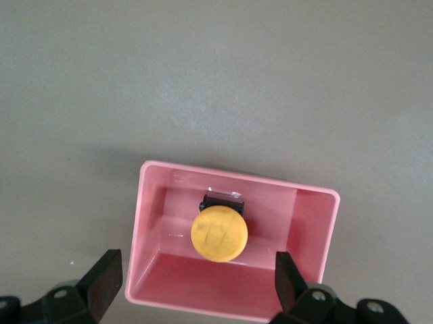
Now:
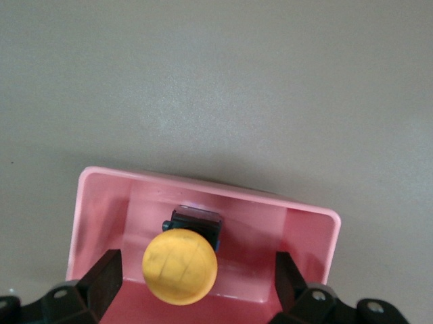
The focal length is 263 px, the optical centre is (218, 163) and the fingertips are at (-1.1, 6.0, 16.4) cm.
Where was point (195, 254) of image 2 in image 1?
[231, 224]
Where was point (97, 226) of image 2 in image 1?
[149, 209]
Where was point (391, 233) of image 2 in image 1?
[383, 210]
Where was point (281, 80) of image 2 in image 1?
[290, 85]
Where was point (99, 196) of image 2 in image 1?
[151, 185]
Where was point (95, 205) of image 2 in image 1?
[148, 192]
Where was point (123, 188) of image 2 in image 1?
[165, 178]
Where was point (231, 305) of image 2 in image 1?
[248, 271]
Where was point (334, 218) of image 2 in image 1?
[335, 196]
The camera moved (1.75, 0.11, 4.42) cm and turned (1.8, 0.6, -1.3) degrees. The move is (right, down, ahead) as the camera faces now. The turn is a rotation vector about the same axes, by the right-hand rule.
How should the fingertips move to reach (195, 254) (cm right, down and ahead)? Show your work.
Same point in image 1: (231, 224)
Lens distortion: small
Corrected for the turn = (231, 224) rotated by (-1.8, -0.6, 1.3) degrees = (227, 233)
Shift in x = 227 - 195 = 32 px
Pixels from centre = 227 - 218 = 9 px
Depth = (focal length * move right - pixels from centre * move ahead) / shift = (263 * 1.75 - 9 * 4.42) / 32 = (460.25 - 39.78) / 32 = 420.47 / 32 = 13.1 cm
Right of the camera = (x - centre x) * depth / focal length = (195 - 218) * 13.1 / 263 = -1.1 cm
Down from the camera = (y - centre y) * depth / focal length = (254 - 163) * 13.1 / 263 = 4.5 cm
Offset = (right, down, depth) - fingertips = (-1.1, 4.5, 13.1) - (-1.1, 6.0, 16.4) = (0.0, -1.5, -3.3) cm
Would closing now pinch that exact spot? maybe
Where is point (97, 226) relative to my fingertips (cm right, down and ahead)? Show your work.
Same point in image 1: (149, 209)
Lens distortion: small
Corrected for the turn = (149, 209) rotated by (-1.8, -0.6, 1.3) degrees = (144, 216)
Shift in x = 144 - 97 = 47 px
Pixels from centre = 144 - 218 = -74 px
Depth = (focal length * move right - pixels from centre * move ahead) / shift = (263 * 1.75 - (-74) * 4.42) / 47 = (460.25 - (-327.08)) / 47 = 787.33 / 47 = 16.8 cm
Right of the camera = (x - centre x) * depth / focal length = (97 - 218) * 16.8 / 263 = -7.7 cm
Down from the camera = (y - centre y) * depth / focal length = (226 - 163) * 16.8 / 263 = 4.0 cm
Offset = (right, down, depth) - fingertips = (-7.7, 4.0, 16.8) - (-1.1, 6.0, 16.4) = (-6.6, -2.0, 0.4) cm
Would closing now pinch that exact spot? no
